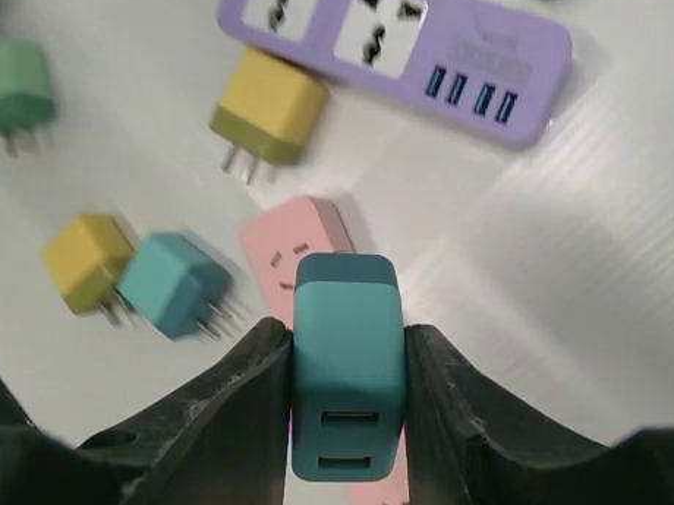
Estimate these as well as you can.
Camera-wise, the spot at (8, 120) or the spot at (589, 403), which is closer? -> The spot at (589, 403).
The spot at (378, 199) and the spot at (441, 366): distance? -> 0.185 metres.
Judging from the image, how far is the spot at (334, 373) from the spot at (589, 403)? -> 0.179 metres.
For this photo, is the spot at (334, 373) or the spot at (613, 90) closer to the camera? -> The spot at (334, 373).
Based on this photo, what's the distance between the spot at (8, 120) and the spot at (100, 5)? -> 0.085 metres.
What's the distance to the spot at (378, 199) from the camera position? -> 0.282 metres.
